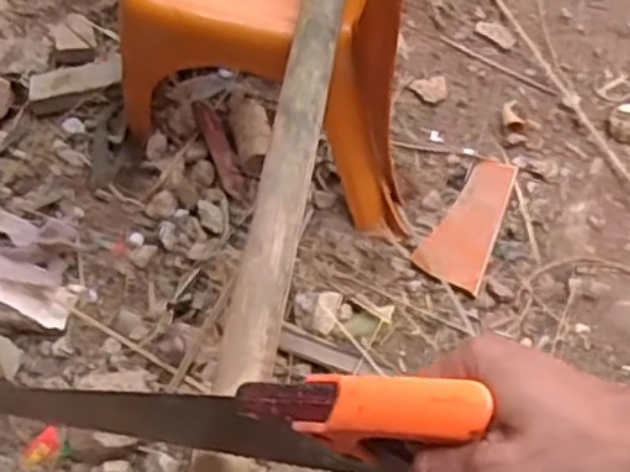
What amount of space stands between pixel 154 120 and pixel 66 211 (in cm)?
12.8

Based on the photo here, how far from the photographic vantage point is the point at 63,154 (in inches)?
33.63

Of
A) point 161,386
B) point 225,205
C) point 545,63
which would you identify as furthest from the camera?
point 545,63

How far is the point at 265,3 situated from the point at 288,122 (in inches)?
6.06

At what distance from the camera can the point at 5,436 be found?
738 mm

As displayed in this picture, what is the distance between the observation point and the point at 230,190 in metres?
0.834

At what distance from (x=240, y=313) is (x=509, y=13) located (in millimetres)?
559

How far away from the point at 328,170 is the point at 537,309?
255mm

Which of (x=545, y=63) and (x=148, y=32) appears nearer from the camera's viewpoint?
(x=148, y=32)

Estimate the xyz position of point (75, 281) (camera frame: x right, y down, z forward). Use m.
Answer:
(-0.228, 0.043, 0.794)

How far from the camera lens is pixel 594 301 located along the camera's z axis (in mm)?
773

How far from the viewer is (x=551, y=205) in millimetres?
823

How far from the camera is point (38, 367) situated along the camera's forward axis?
753 mm

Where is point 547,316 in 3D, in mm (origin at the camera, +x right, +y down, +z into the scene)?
(221, 76, 772)

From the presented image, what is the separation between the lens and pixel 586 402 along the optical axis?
35.0cm

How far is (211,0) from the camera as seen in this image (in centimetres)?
72.5

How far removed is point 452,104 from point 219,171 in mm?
268

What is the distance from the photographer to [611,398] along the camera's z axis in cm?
35.1

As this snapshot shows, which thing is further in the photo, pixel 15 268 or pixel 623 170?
pixel 623 170

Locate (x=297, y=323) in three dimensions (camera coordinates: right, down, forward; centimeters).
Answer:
(-1.6, 8.1, 76.7)

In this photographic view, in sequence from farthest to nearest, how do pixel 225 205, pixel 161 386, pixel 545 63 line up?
pixel 545 63 > pixel 225 205 > pixel 161 386

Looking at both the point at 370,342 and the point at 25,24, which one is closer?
the point at 370,342

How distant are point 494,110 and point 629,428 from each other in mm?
593
